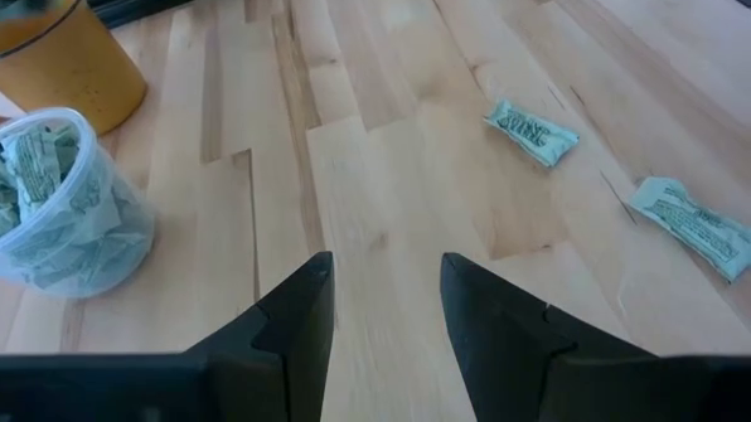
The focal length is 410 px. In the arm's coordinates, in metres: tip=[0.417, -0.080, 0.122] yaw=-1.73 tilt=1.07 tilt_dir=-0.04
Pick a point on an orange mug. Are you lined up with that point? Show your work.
Orange mug: pixel (49, 57)
Where the gripper would land, going straight down: (424, 388)
Error right in the image ≈ -0.246 m
Error up in the image ≈ 0.223 m
Image right, in the arm's axes = (cos(yaw), sin(yaw)) = (cos(-1.73), sin(-1.73)) = (-0.159, -0.987)
Image up, in the arm's axes = (-sin(yaw), cos(yaw)) = (0.987, -0.159)
Move = error right · image right + error up · image up = -0.246 · (-0.159, -0.987) + 0.223 · (0.987, -0.159) = (0.259, 0.207) m
New position = tip + move = (0.417, -0.080) + (0.259, 0.207) = (0.676, 0.127) m
Length of the move = √(0.259² + 0.207²) = 0.332 m
Lined up (within 0.02 m)? 0.332 ≥ 0.02, so no
